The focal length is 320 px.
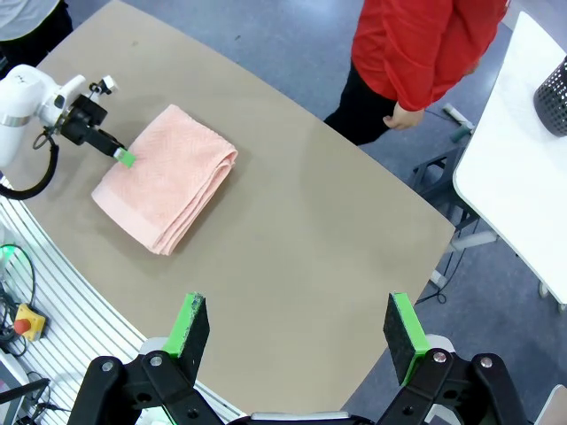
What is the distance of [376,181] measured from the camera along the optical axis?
68.9 centimetres

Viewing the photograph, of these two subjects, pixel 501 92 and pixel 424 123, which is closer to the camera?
pixel 501 92

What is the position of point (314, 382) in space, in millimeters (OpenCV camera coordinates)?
(61, 331, 585)

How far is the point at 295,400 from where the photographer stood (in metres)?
0.57

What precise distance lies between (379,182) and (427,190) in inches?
32.91

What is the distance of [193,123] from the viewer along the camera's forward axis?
60.0 cm

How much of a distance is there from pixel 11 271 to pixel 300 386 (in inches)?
33.86

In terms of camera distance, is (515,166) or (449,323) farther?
(449,323)

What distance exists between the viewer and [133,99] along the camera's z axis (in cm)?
67.3

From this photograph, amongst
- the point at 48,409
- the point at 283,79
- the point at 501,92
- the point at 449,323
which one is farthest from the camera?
the point at 283,79

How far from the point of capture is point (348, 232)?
25.84 inches

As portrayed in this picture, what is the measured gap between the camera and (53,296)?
690 mm

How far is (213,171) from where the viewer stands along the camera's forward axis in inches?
23.31

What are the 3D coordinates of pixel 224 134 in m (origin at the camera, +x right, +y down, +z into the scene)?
(-0.131, -0.184, 0.675)

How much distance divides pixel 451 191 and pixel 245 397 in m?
1.15

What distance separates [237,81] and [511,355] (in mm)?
2118

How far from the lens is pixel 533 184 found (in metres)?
0.75

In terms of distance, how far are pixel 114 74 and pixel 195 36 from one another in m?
1.31

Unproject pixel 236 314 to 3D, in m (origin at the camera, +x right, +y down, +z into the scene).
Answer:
(-0.093, 0.187, 0.600)

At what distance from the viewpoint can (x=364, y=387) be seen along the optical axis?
4.852 ft

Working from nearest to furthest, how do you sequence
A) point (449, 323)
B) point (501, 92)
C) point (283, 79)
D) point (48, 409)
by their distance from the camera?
1. point (48, 409)
2. point (501, 92)
3. point (449, 323)
4. point (283, 79)

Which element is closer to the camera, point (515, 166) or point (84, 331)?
point (84, 331)

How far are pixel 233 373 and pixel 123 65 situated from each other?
77.6 centimetres
